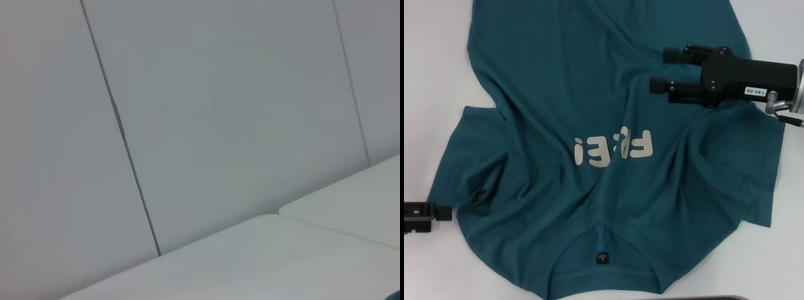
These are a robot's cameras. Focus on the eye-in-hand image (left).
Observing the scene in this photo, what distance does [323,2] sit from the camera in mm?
959

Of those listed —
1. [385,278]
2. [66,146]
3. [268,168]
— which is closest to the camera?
[385,278]

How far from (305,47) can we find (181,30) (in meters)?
0.21

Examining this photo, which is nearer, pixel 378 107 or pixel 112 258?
pixel 112 258

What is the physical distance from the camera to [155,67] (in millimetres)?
859

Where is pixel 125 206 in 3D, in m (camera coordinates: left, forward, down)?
(0.104, 0.856, 0.079)

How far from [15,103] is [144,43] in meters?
0.19

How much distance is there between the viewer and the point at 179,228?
0.89 metres

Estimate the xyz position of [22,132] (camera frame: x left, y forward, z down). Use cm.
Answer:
(23.0, 79.5, -2.2)

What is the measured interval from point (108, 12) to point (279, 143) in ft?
1.07

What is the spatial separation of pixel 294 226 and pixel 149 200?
0.21 metres

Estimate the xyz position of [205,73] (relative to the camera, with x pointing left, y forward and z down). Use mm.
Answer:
(-8, 889, -112)

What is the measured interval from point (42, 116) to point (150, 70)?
16.2 cm

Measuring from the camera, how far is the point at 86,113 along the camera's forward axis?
32.49 inches

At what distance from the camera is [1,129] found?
784 mm

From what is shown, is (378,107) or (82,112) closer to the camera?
(82,112)

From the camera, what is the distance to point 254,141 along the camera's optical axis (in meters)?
0.93

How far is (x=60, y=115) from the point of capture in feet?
2.67

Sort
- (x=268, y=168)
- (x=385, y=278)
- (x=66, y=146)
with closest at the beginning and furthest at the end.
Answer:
1. (x=385, y=278)
2. (x=66, y=146)
3. (x=268, y=168)

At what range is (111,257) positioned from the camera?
852 mm

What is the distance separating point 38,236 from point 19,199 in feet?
0.18

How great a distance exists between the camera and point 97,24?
2.702ft
